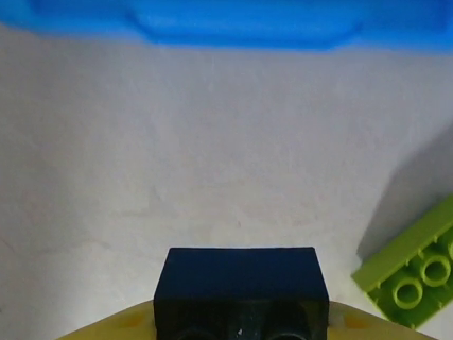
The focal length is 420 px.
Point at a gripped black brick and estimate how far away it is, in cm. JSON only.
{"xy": [240, 322], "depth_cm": 7.5}
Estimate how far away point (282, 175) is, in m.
0.196
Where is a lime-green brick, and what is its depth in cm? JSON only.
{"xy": [433, 260], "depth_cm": 18.5}
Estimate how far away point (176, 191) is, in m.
0.193
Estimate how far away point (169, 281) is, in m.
0.080
